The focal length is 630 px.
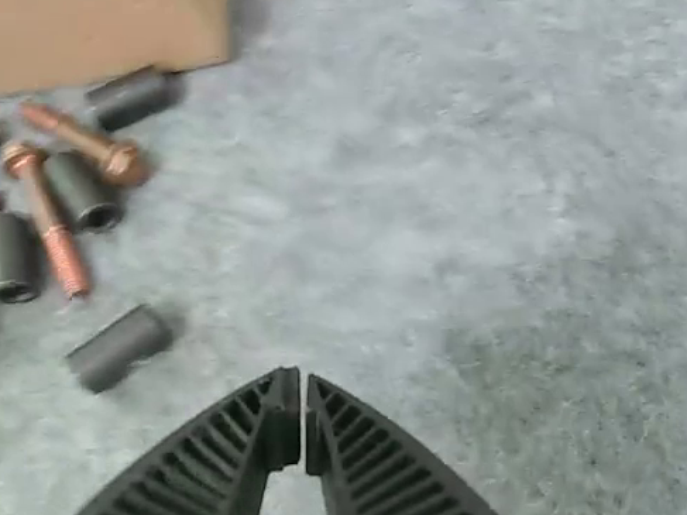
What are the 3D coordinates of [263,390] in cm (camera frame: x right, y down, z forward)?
(-1.6, 2.6, 12.5)

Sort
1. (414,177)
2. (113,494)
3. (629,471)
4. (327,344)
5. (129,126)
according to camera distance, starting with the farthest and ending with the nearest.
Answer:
(129,126) → (414,177) → (327,344) → (629,471) → (113,494)

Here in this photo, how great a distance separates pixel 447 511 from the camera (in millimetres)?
91

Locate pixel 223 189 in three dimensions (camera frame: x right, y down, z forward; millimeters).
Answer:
(-49, -28, 262)

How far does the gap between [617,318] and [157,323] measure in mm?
163

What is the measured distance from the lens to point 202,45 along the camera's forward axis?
274 millimetres

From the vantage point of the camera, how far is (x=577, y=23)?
274mm

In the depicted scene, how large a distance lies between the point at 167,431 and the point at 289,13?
19.3 centimetres

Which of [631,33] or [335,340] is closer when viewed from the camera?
[335,340]

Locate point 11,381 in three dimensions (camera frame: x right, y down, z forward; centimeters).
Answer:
(-12.4, 4.7, 23.9)

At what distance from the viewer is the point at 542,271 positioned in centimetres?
23.0

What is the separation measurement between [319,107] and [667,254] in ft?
0.485

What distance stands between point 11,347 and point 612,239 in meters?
0.229

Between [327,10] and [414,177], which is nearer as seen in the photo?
[414,177]

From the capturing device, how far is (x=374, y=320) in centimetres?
23.0

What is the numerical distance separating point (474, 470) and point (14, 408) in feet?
0.548

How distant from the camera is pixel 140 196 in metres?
0.266

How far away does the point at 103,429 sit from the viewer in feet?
0.743

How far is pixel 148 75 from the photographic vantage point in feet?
0.893

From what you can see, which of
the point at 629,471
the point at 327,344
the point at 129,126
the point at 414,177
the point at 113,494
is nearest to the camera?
the point at 113,494

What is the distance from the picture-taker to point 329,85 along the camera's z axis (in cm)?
27.8

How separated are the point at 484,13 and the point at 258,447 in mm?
235

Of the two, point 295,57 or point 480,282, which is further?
point 295,57
